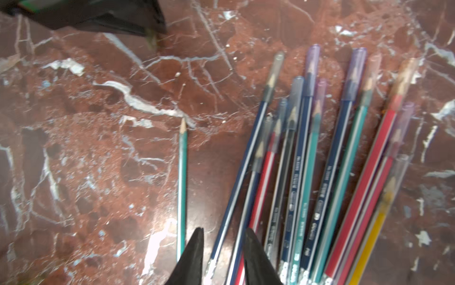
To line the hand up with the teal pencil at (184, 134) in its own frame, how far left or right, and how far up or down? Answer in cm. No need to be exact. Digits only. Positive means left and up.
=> 4, 3
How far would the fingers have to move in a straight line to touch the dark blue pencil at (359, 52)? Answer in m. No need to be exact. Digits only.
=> 0.18
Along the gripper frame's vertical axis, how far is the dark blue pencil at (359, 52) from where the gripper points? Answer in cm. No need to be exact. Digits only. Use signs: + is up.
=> 9
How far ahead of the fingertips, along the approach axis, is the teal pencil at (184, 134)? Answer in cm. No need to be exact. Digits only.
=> 8
